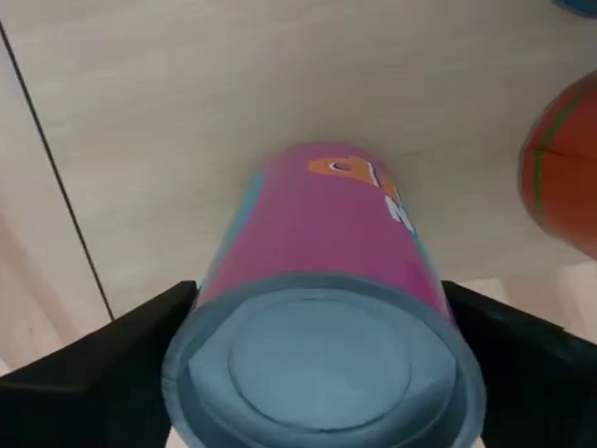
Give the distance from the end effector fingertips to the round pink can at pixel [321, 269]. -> 1.7 inches
